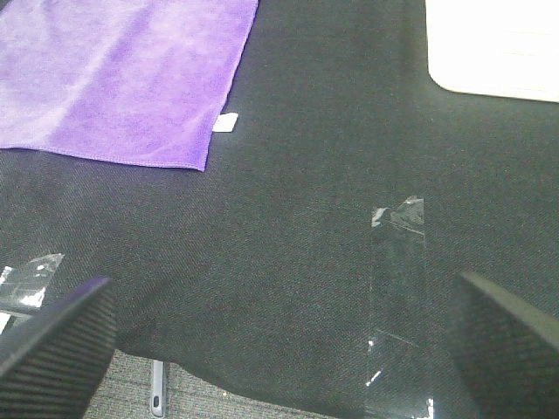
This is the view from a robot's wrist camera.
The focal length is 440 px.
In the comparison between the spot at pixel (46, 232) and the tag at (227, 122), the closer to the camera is the spot at pixel (46, 232).
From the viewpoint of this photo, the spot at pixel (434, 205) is 39.0 centimetres away.
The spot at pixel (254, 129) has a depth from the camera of 43.9 centimetres.
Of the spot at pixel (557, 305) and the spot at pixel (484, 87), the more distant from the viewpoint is the spot at pixel (484, 87).
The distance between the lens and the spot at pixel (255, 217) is 38.4 centimetres.
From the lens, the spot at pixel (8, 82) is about 47.8 centimetres away.
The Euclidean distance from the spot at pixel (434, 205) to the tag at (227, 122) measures 21.5 centimetres.
